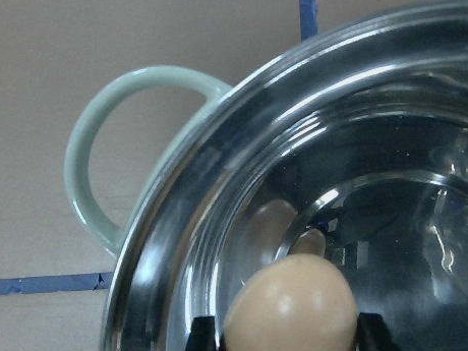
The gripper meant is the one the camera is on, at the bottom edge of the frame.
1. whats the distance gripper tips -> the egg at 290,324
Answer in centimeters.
2.2
